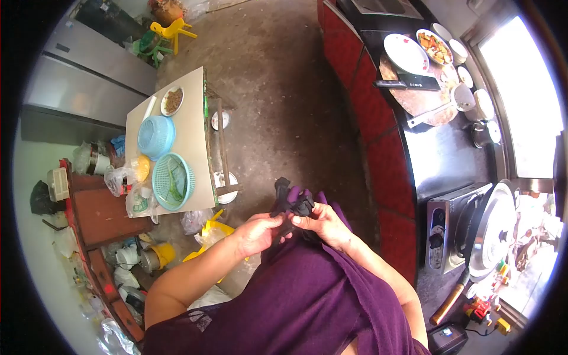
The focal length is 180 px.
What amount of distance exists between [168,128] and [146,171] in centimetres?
28.6

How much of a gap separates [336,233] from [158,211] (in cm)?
86.1

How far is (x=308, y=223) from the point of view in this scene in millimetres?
333

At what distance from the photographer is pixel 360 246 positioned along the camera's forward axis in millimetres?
316

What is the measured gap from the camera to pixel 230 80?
1.38m

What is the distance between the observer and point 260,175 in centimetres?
131.5

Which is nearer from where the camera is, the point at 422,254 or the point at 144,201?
the point at 422,254

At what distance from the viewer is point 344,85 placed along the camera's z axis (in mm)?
1127

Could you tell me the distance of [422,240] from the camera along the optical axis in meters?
0.51

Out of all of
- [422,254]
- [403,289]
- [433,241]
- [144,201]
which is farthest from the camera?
[144,201]

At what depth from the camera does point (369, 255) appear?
310 mm

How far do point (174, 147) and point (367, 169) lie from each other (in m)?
1.31

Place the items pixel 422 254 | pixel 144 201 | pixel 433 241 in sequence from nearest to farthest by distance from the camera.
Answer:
1. pixel 433 241
2. pixel 422 254
3. pixel 144 201

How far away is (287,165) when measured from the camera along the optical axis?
1318 millimetres

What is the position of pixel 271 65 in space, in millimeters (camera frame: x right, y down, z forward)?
(-156, -906, 1281)

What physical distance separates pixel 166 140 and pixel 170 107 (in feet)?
0.64

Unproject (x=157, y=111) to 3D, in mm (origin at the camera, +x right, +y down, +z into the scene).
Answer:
(-793, -384, 815)

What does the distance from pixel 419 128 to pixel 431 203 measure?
0.26 m

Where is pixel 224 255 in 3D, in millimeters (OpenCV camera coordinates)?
(-121, 145, 295)

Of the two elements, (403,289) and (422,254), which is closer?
(403,289)

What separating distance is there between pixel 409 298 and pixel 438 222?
343 mm

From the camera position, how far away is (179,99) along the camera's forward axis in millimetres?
776
